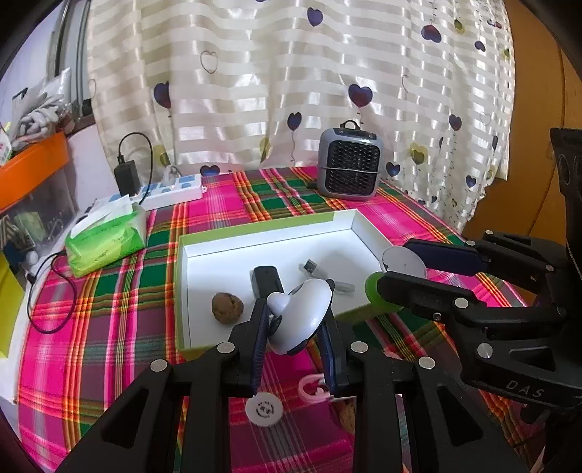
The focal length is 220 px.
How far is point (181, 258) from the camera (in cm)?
22.7
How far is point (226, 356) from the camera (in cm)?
7.3
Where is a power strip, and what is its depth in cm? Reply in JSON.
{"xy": [171, 189], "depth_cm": 36.8}
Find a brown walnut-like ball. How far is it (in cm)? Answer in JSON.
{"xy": [227, 306], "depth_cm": 18.6}
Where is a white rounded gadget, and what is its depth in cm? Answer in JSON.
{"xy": [302, 309], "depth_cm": 9.8}
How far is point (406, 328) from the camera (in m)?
0.200
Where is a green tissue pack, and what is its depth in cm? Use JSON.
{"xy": [107, 237], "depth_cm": 23.5}
